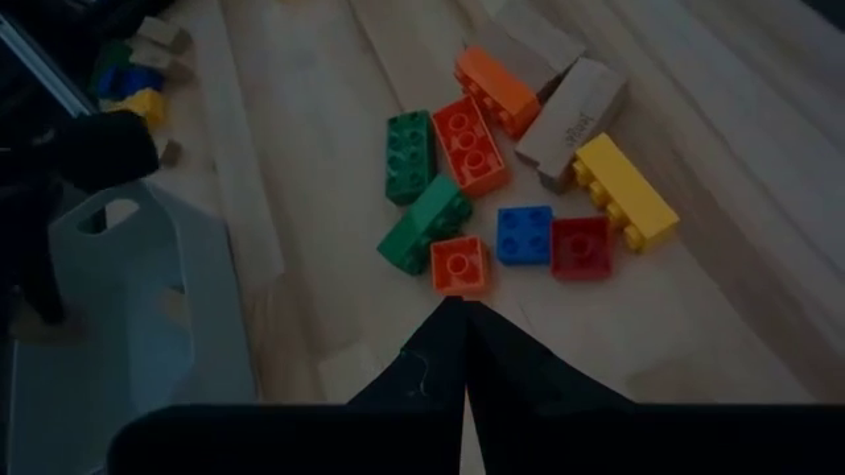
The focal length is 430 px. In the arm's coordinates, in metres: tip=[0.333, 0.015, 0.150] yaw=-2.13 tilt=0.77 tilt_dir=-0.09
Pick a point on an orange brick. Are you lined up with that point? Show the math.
Orange brick: pixel (477, 164)
Spot straight below the gripper: (555, 350)
Gap right in the picture ≈ -0.038 m
Gap up in the picture ≈ 0.121 m
Picture right, in the arm's axes = (cos(yaw), sin(yaw)) = (cos(-2.13), sin(-2.13)) = (-0.531, -0.848)
Picture up, in the arm's axes = (-sin(yaw), cos(yaw)) = (0.848, -0.531)
Move = gap right * picture right + gap up * picture up = -0.038 * (-0.531, -0.848) + 0.121 * (0.848, -0.531) = (0.123, -0.032) m
Target = tip + move = (0.333, 0.015) + (0.123, -0.032) = (0.456, -0.017) m
Length of the move = sqrt(0.123^2 + (-0.032)^2) = 0.127 m
Lined up (within 0.02 m)? 0.127 >= 0.02, so no
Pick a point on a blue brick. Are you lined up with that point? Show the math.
Blue brick: pixel (523, 231)
Spot straight below the gripper: (555, 350)
Gap right in the picture ≈ -0.010 m
Gap up in the picture ≈ 0.069 m
Picture right, in the arm's axes = (cos(yaw), sin(yaw)) = (cos(-2.13), sin(-2.13)) = (-0.531, -0.848)
Picture up, in the arm's axes = (-sin(yaw), cos(yaw)) = (0.848, -0.531)
Move = gap right * picture right + gap up * picture up = -0.010 * (-0.531, -0.848) + 0.069 * (0.848, -0.531) = (0.064, -0.028) m
Target = tip + move = (0.333, 0.015) + (0.064, -0.028) = (0.397, -0.013) m
Length of the move = sqrt(0.064^2 + (-0.028)^2) = 0.070 m
Lined up (within 0.02 m)? 0.070 >= 0.02, so no
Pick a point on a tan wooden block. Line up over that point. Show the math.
Tan wooden block: pixel (582, 106)
Spot straight below the gripper: (555, 350)
Gap right in the picture ≈ 0.032 m
Gap up in the picture ≈ 0.145 m
Picture right, in the arm's axes = (cos(yaw), sin(yaw)) = (cos(-2.13), sin(-2.13)) = (-0.531, -0.848)
Picture up, in the arm's axes = (-sin(yaw), cos(yaw)) = (0.848, -0.531)
Move = gap right * picture right + gap up * picture up = 0.032 * (-0.531, -0.848) + 0.145 * (0.848, -0.531) = (0.106, -0.104) m
Target = tip + move = (0.333, 0.015) + (0.106, -0.104) = (0.439, -0.089) m
Length of the move = sqrt(0.106^2 + (-0.104)^2) = 0.148 m
Lined up already (within 0.02 m)? 0.148 >= 0.02, so no
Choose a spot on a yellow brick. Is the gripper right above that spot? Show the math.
Yellow brick: pixel (623, 193)
Spot straight below the gripper: (555, 350)
Gap right in the picture ≈ 0.047 m
Gap up in the picture ≈ 0.080 m
Picture right, in the arm's axes = (cos(yaw), sin(yaw)) = (cos(-2.13), sin(-2.13)) = (-0.531, -0.848)
Picture up, in the arm's axes = (-sin(yaw), cos(yaw)) = (0.848, -0.531)
Move = gap right * picture right + gap up * picture up = 0.047 * (-0.531, -0.848) + 0.080 * (0.848, -0.531) = (0.043, -0.082) m
Target = tip + move = (0.333, 0.015) + (0.043, -0.082) = (0.376, -0.067) m
Length of the move = sqrt(0.043^2 + (-0.082)^2) = 0.093 m
Lined up (within 0.02 m)? 0.093 >= 0.02, so no
